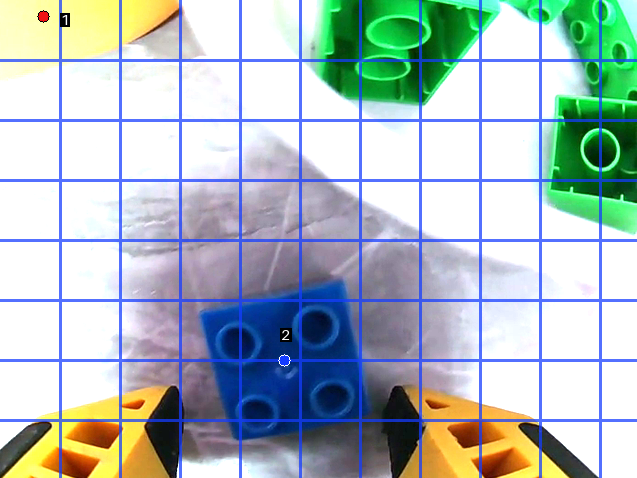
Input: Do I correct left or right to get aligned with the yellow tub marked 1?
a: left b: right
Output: a: left
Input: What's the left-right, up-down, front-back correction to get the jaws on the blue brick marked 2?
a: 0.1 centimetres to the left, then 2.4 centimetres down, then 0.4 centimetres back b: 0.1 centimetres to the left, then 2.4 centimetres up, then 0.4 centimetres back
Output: b: 0.1 centimetres to the left, then 2.4 centimetres up, then 0.4 centimetres back
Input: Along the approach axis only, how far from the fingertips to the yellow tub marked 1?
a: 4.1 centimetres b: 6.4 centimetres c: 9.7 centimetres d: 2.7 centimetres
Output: d: 2.7 centimetres
